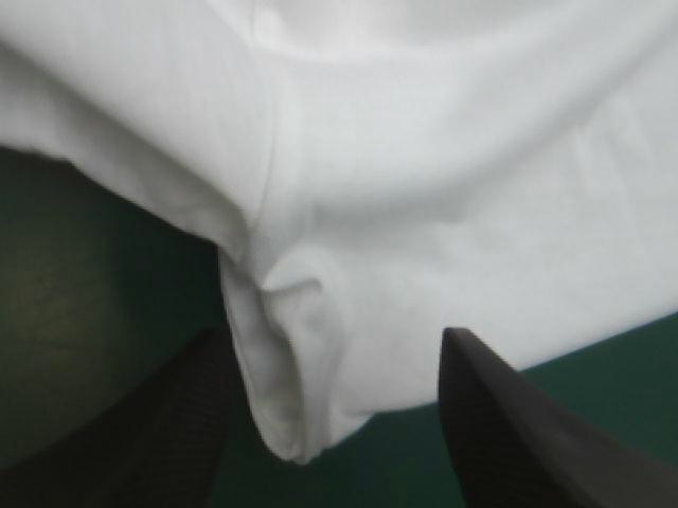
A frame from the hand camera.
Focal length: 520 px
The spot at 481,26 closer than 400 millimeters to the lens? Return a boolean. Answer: true
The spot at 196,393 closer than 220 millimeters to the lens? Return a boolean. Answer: true
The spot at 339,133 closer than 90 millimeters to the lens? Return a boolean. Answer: false
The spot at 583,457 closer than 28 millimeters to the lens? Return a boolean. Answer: false
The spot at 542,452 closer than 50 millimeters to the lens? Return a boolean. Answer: false
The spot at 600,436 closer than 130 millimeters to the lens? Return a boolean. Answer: true
